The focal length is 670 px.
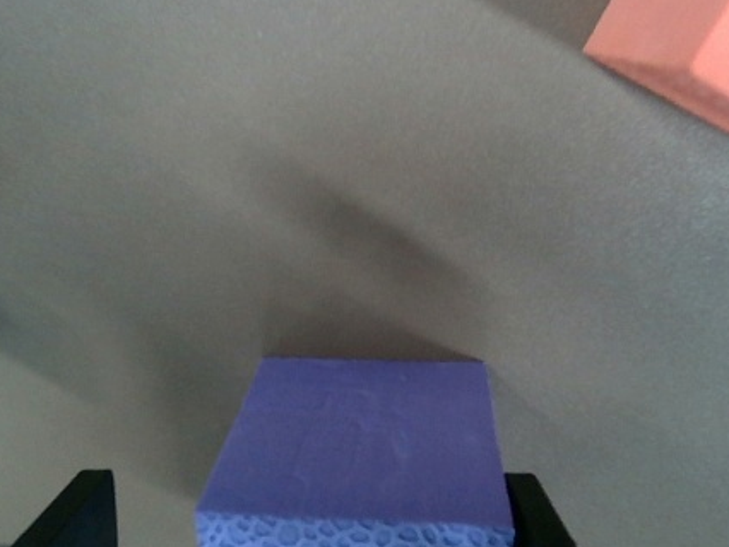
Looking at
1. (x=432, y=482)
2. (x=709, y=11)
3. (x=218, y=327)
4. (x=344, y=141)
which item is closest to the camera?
(x=709, y=11)

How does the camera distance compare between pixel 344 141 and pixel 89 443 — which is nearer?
pixel 344 141

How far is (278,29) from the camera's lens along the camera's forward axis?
14.8 centimetres

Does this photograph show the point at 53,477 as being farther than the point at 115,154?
Yes

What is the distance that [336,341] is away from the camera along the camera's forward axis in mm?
177

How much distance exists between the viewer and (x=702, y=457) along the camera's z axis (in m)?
0.182

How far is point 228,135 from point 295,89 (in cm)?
2.0

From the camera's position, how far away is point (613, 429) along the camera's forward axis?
0.181 metres

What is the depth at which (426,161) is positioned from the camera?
0.157 meters

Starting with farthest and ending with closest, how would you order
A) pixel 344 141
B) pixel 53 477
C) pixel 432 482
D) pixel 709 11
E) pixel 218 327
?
pixel 53 477
pixel 218 327
pixel 344 141
pixel 432 482
pixel 709 11

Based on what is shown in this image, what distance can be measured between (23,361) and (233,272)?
70 mm

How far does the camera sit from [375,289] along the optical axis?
0.171 metres

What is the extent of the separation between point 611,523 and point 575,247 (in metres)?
0.086

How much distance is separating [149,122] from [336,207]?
0.163 ft

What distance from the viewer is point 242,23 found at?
0.487 feet

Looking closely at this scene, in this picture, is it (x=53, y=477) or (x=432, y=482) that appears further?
(x=53, y=477)

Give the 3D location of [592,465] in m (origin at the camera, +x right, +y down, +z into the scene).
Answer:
(0.063, 0.053, 0.185)

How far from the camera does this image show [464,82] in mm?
150

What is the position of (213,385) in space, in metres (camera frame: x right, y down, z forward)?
(-0.042, 0.031, 0.185)

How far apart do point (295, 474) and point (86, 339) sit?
0.270 feet

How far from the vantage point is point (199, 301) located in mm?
176

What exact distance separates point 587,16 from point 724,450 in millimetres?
120

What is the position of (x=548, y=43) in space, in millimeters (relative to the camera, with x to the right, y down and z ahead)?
(40, -51, 145)
